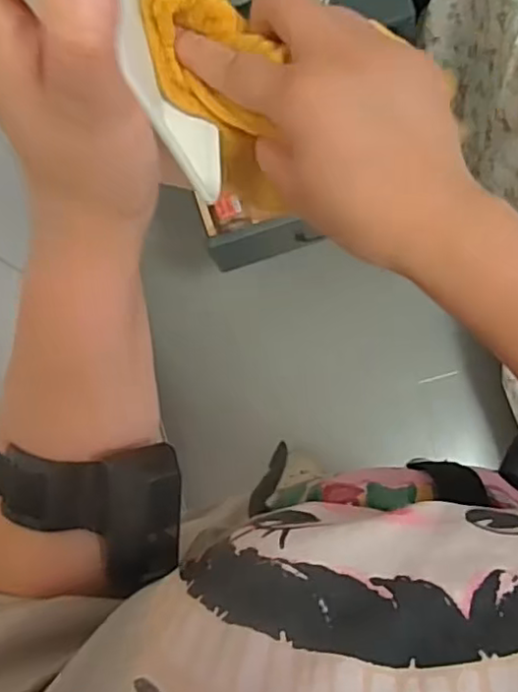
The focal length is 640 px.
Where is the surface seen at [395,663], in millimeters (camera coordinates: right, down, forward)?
(48, 112, 206)

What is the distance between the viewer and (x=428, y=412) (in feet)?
4.33

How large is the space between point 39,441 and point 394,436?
44.30 inches

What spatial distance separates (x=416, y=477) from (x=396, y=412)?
0.98m

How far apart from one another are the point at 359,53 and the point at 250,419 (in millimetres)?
1198

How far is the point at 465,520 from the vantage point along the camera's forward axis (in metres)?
0.28

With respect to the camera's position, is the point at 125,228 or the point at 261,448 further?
the point at 261,448

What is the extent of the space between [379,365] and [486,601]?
1.15m

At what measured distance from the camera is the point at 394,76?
0.952 ft

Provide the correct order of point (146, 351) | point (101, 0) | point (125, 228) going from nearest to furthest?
point (101, 0) < point (125, 228) < point (146, 351)

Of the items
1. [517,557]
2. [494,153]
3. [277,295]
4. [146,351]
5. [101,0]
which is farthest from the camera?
[277,295]

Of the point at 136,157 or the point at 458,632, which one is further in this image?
the point at 136,157

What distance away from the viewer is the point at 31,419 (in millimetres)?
310

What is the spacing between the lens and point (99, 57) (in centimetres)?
21.3

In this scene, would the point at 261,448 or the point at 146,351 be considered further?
the point at 261,448

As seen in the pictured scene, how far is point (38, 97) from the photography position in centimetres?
24.1

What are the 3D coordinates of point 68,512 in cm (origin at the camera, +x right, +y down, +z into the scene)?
(-9.0, 8.1, 31.3)

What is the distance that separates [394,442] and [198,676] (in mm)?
1191

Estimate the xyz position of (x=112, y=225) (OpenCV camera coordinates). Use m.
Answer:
(-0.056, -0.045, 0.274)

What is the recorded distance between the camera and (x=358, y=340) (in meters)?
1.36

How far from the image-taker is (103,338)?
301 mm

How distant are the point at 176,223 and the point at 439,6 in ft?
2.10

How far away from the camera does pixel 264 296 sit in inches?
55.26
